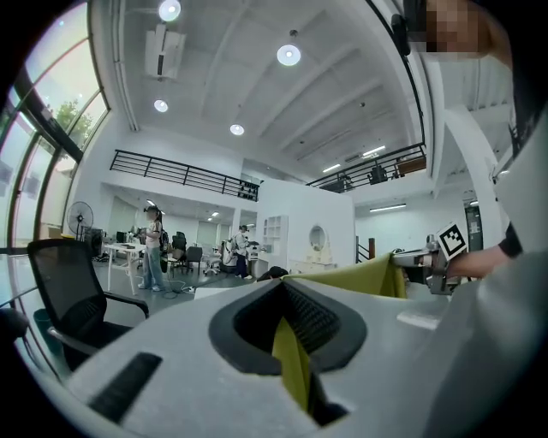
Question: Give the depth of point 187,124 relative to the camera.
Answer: 3.93 metres

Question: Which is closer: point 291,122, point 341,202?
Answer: point 341,202

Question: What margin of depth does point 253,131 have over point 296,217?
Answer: 2.00 metres

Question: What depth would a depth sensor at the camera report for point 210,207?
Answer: 4.93 metres

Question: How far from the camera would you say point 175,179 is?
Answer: 3.80 metres

